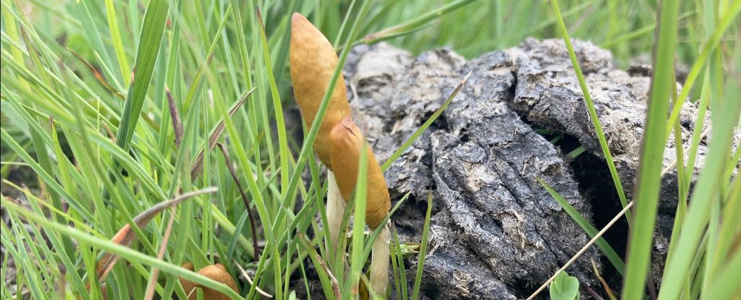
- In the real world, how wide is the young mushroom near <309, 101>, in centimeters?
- Around 1.1 centimeters, I'd say.
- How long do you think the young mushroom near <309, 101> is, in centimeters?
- That's around 5.7 centimeters.
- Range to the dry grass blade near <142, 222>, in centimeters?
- About 17.4 centimeters from the camera.
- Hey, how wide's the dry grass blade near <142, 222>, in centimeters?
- About 0.3 centimeters across.
